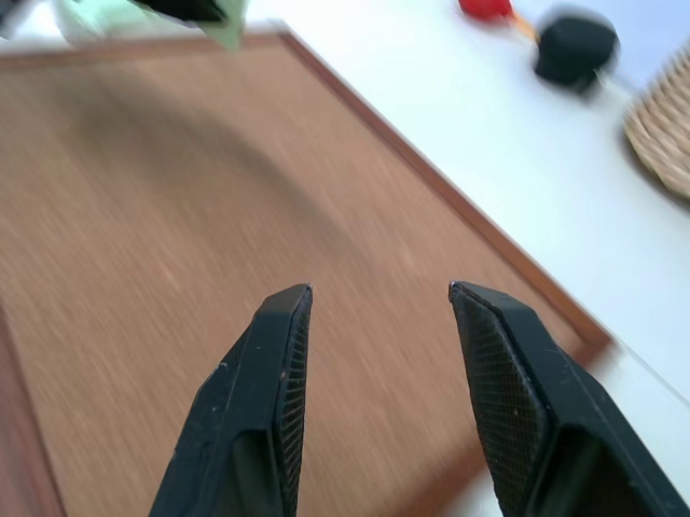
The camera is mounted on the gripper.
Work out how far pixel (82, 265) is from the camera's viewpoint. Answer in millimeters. About 208 mm.
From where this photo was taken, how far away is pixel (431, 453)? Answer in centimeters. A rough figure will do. About 19 cm.
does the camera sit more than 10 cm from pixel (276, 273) Yes.
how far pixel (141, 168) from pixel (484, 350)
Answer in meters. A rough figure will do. About 0.24 m.
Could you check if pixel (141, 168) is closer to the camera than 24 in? Yes.
